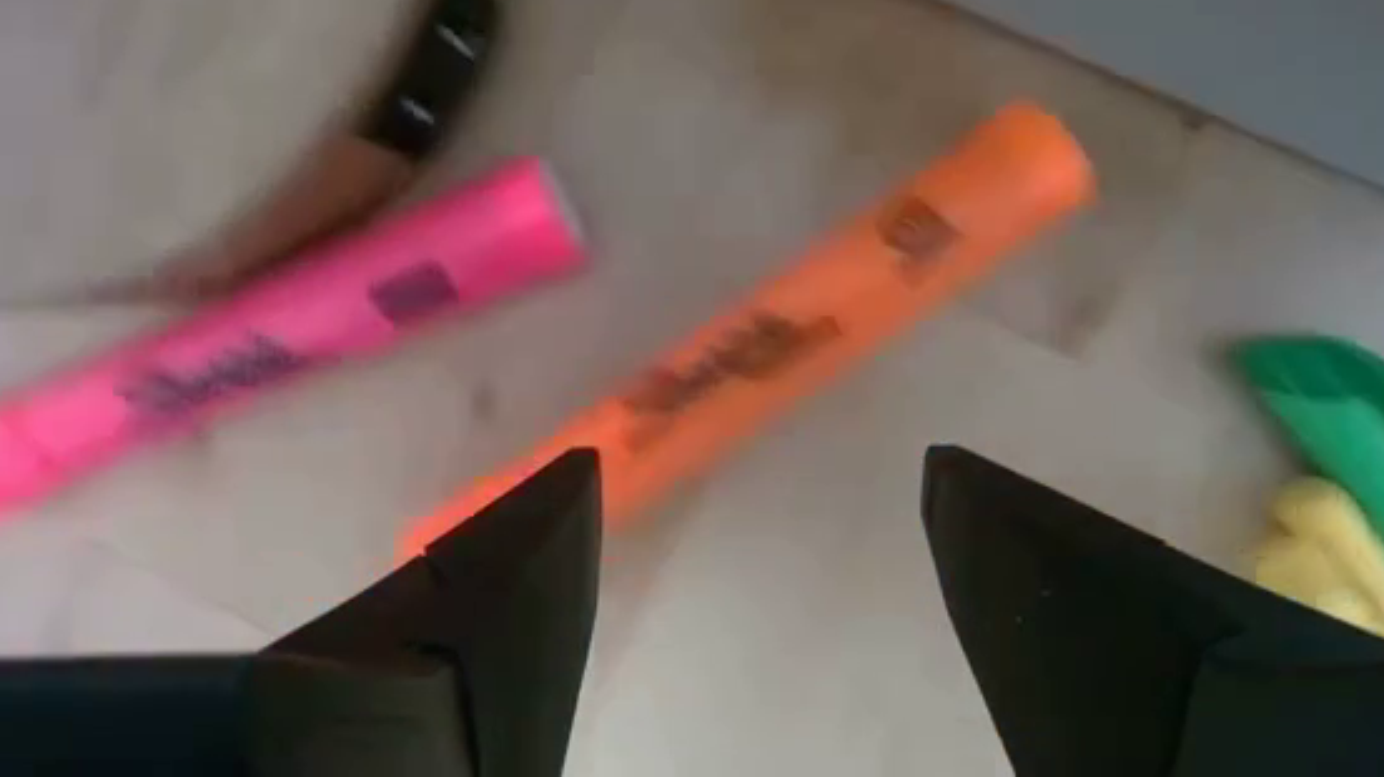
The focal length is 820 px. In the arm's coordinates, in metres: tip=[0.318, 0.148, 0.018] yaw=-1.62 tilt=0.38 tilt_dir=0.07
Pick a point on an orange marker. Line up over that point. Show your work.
Orange marker: pixel (750, 352)
Spot straight below the gripper: (749, 454)
Gap right in the picture ≈ -0.001 m
Gap up in the picture ≈ 0.016 m
Picture right, in the arm's axes = (cos(yaw), sin(yaw)) = (cos(-1.62), sin(-1.62)) = (-0.049, -0.999)
Picture up, in the arm's axes = (-sin(yaw), cos(yaw)) = (0.999, -0.049)
Move = gap right * picture right + gap up * picture up = -0.001 * (-0.049, -0.999) + 0.016 * (0.999, -0.049) = (0.016, 0.000) m
Target = tip + move = (0.318, 0.148) + (0.016, 0.000) = (0.334, 0.148) m
Length of the move = sqrt(0.016^2 + 0.000^2) = 0.016 m
Lined up already (within 0.02 m)? 0.016 < 0.02, so yes
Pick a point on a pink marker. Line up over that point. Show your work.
Pink marker: pixel (234, 377)
Spot straight below the gripper: (749, 454)
Gap right in the picture ≈ -0.083 m
Gap up in the picture ≈ 0.012 m
Picture right, in the arm's axes = (cos(yaw), sin(yaw)) = (cos(-1.62), sin(-1.62)) = (-0.049, -0.999)
Picture up, in the arm's axes = (-sin(yaw), cos(yaw)) = (0.999, -0.049)
Move = gap right * picture right + gap up * picture up = -0.083 * (-0.049, -0.999) + 0.012 * (0.999, -0.049) = (0.016, 0.082) m
Target = tip + move = (0.318, 0.148) + (0.016, 0.082) = (0.334, 0.230) m
Length of the move = sqrt(0.016^2 + 0.082^2) = 0.084 m
Lined up already (within 0.02 m)? 0.084 >= 0.02, so no
